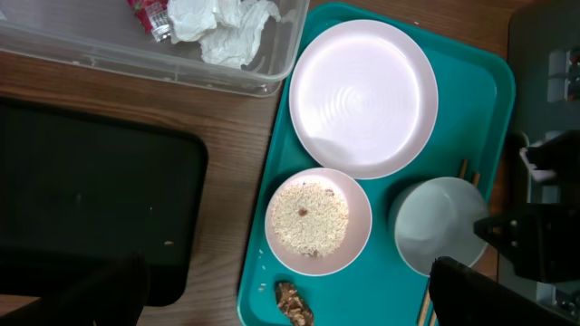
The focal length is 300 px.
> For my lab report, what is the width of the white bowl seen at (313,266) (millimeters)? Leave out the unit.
122
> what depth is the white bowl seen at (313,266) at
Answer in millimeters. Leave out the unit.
338
